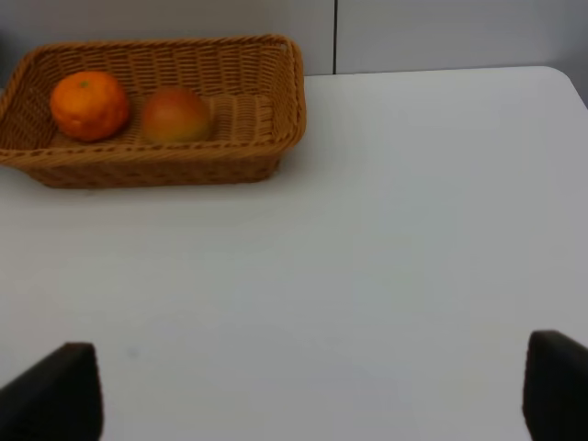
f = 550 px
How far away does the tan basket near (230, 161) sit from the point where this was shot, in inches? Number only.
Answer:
19.0
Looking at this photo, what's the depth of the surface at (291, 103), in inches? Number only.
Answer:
20.4
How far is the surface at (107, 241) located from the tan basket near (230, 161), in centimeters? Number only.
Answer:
12.6
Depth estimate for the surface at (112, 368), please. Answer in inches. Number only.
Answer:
15.7
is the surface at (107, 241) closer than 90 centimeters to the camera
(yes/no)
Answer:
Yes
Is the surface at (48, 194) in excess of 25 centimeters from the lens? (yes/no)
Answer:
Yes
